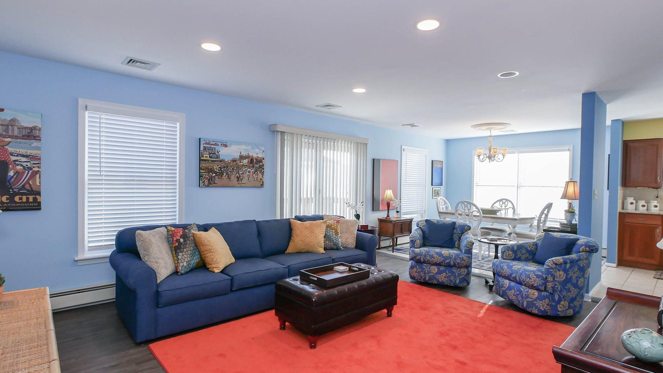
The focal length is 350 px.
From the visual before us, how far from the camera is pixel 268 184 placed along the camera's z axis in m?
5.27

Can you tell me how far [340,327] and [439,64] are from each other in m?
2.63

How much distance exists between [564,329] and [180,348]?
3.53 metres

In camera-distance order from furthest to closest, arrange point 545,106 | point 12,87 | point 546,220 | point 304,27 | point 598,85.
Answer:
point 546,220
point 545,106
point 598,85
point 12,87
point 304,27

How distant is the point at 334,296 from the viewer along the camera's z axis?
9.82ft

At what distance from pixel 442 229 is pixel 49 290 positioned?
183 inches

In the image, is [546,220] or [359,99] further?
[546,220]

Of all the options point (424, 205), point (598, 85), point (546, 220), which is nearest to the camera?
point (598, 85)

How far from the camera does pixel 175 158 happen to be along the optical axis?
14.4 ft

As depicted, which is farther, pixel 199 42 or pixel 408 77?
pixel 408 77

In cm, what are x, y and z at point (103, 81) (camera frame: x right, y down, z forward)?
(-246, -114, 382)

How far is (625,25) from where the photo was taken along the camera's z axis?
244cm

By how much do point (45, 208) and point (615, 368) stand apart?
4506 mm

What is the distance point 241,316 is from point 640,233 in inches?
260

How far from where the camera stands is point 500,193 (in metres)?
8.15

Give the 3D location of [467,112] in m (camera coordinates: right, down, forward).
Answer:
(2.21, -1.20, 5.61)

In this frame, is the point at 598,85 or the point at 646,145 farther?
the point at 646,145

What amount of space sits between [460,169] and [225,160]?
20.6 ft

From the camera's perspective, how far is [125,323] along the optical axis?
331 centimetres

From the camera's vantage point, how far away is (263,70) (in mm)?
3644

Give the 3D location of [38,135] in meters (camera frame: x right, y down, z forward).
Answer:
(-2.83, -0.49, 3.43)

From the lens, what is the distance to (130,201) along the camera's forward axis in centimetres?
407

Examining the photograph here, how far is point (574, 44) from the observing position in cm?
279
